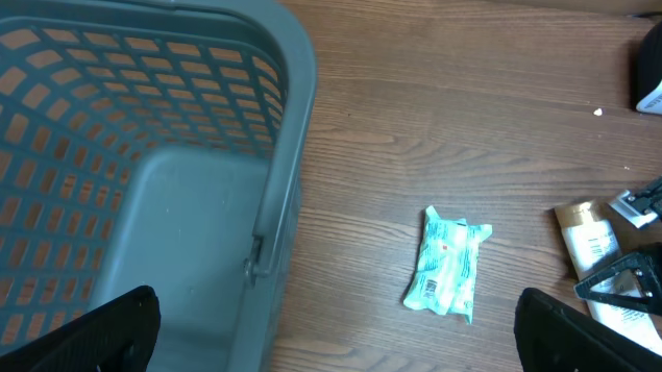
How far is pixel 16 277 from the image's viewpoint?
1.049ft

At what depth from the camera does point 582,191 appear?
0.445 m

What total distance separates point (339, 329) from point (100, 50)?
38.1 cm

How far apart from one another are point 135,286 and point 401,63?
479mm

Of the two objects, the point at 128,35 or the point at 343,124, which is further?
the point at 343,124

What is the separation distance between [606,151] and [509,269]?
217 millimetres

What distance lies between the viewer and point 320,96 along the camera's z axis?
1.657 feet

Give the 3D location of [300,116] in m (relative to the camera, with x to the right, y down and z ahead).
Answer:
(-0.017, -0.040, 0.192)

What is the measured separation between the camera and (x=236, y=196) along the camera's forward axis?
446mm

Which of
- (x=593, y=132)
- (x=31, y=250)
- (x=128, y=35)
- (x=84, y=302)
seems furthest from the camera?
(x=593, y=132)

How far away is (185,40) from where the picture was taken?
24.8 centimetres

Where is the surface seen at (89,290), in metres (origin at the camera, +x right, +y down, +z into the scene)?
(-0.290, 0.125, 0.403)

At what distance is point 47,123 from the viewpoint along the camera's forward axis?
32.2 cm

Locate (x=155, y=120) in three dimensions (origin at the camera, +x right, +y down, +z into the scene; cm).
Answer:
(-20.3, -7.6, 39.2)

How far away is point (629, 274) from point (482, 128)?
238mm

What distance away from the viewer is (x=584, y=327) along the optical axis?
6.8 cm

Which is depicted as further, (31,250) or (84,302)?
(84,302)

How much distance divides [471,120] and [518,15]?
0.654 ft

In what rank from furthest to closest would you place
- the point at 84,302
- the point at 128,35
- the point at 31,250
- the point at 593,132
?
the point at 593,132, the point at 84,302, the point at 31,250, the point at 128,35

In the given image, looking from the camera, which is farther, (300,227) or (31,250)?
(300,227)

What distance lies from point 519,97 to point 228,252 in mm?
459

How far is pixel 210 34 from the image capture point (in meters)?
0.238

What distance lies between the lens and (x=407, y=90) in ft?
1.639
